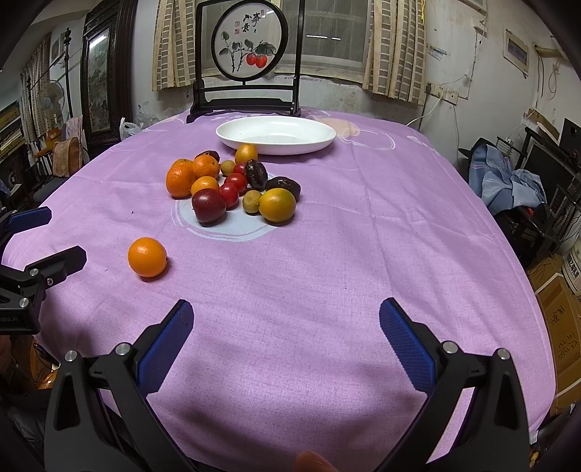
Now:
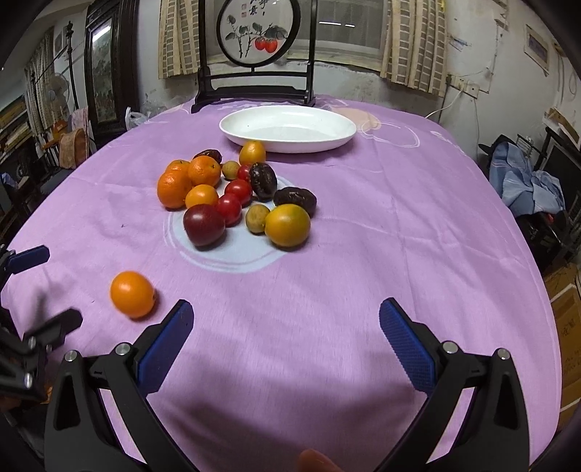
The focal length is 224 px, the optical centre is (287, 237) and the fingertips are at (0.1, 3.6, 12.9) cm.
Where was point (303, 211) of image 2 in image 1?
[290, 193]
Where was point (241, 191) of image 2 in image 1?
[238, 182]
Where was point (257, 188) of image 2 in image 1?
[251, 179]
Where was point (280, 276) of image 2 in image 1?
[271, 243]
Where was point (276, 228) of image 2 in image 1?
[268, 206]
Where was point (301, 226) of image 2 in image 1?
[287, 204]
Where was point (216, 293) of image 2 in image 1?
[219, 255]
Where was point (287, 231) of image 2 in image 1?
[276, 208]
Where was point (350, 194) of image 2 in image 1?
[329, 186]
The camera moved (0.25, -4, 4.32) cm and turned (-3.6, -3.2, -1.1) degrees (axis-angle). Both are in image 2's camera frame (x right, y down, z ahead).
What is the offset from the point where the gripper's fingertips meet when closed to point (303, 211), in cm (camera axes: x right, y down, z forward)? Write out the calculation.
In image 1: (290, 193)
Lens distortion: small
Without the rotation = (290, 193) rotated by (3.6, 3.2, 1.1) degrees = (304, 178)
Parallax in y = 178 − 211 = -33 px
Pixels from centre = 178 − 237 = -59 px
Depth = (focal length × move down − pixels from centre × move ahead) ÷ parallax = (224 × (-4) − (-59) × 4.32) ÷ (-33) = (-896 − (-254.88)) ÷ (-33) = -641.12 ÷ (-33) = 19.4 cm
Right of the camera = (x − centre x) × depth ÷ focal length = (303 − 287) × 19.4 ÷ 224 = 1.4 cm
Down from the camera = (y − centre y) × depth ÷ focal length = (211 − 237) × 19.4 ÷ 224 = -2.3 cm
Offset = (right, down, depth) − fingertips = (1.4, -2.3, 19.4) − (0.1, 3.6, 12.9) = (1.3, -5.9, 6.5) cm
Between the fingers? no
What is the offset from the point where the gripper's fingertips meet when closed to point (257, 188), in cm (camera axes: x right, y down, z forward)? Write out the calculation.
In image 1: (251, 179)
Lens distortion: small
Without the rotation = (251, 179) rotated by (3.6, 3.2, 1.1) degrees = (264, 164)
Parallax in y = 164 − 188 = -24 px
Pixels from centre = 164 − 237 = -73 px
Depth = (focal length × move down − pixels from centre × move ahead) ÷ parallax = (224 × (-4) − (-73) × 4.32) ÷ (-24) = (-896 − (-315.36)) ÷ (-24) = -580.64 ÷ (-24) = 24.2 cm
Right of the camera = (x − centre x) × depth ÷ focal length = (257 − 287) × 24.2 ÷ 224 = -3.2 cm
Down from the camera = (y − centre y) × depth ÷ focal length = (188 − 237) × 24.2 ÷ 224 = -5.3 cm
Offset = (right, down, depth) − fingertips = (-3.2, -5.3, 24.2) − (0.1, 3.6, 12.9) = (-3.3, -8.9, 11.3) cm
Between the fingers? no
